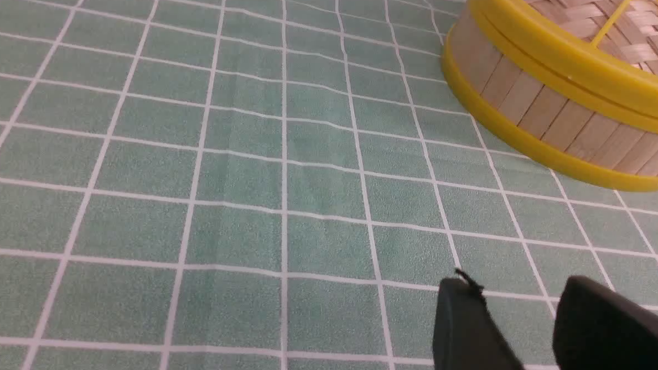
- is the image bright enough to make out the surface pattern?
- yes, pattern is clearly visible
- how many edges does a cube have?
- 12 edges
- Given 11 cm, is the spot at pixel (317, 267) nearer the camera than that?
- No
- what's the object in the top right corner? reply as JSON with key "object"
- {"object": "round woven basket"}
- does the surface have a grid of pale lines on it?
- yes, it does
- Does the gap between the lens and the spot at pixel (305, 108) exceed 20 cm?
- Yes
